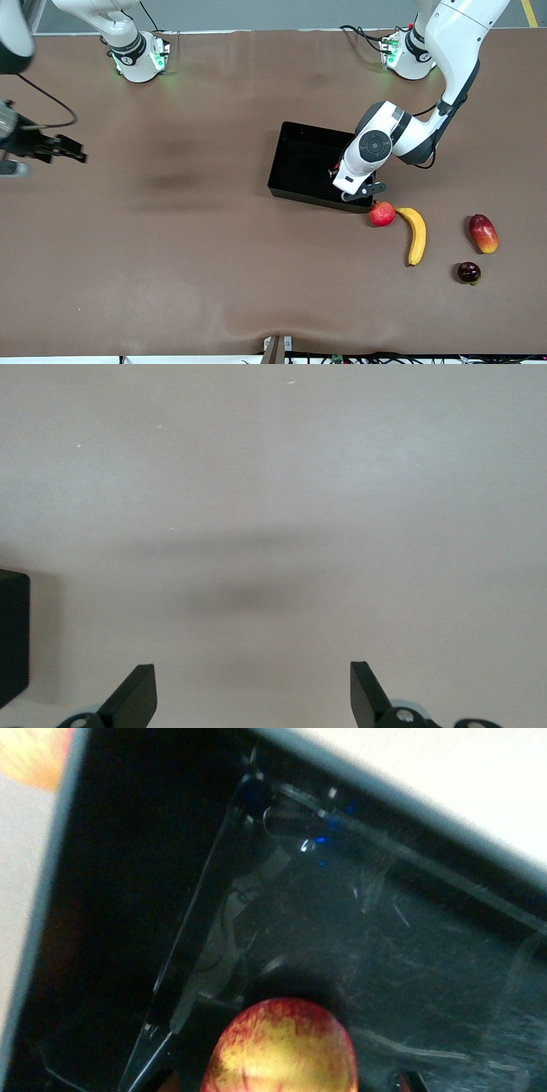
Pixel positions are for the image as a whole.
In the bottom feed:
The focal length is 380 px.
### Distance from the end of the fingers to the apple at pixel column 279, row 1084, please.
0.023m.

